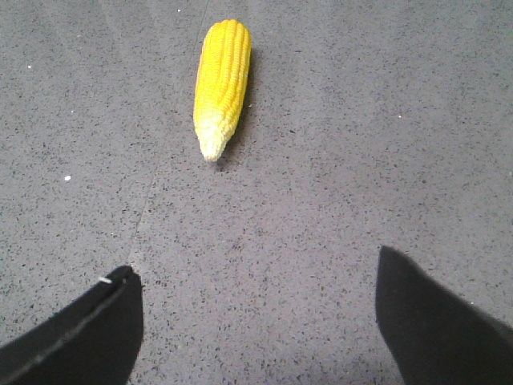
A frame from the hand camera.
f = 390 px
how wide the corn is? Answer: approx. 4.8cm
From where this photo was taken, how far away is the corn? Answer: approx. 36.3cm
